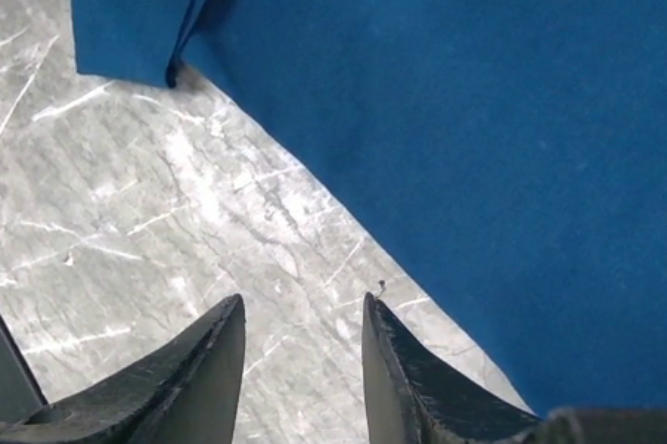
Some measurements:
Ignoring left-right and up-down, how far ahead of the fingers along the gripper's axis is the fabric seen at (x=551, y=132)? Round it. Reply in plain English. Close to 3 in.
Would lining up on the fabric mean heading right? Yes or no? yes
